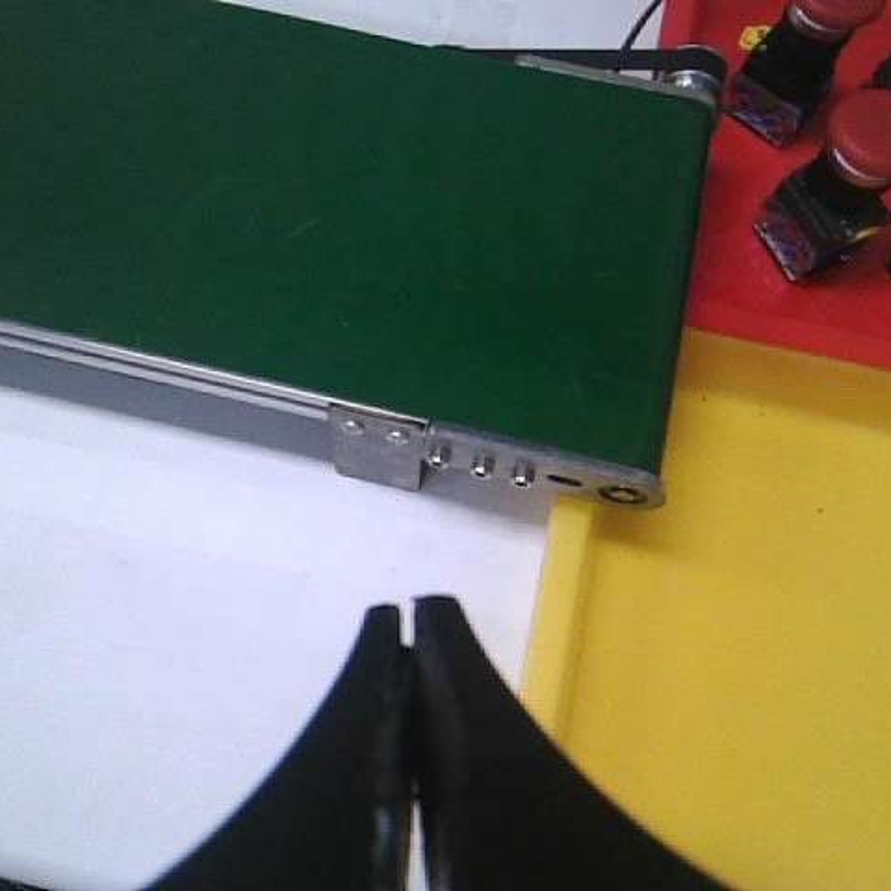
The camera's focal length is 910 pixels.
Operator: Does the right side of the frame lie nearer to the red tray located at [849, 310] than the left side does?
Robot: yes
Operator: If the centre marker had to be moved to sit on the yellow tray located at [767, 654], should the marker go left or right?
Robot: right
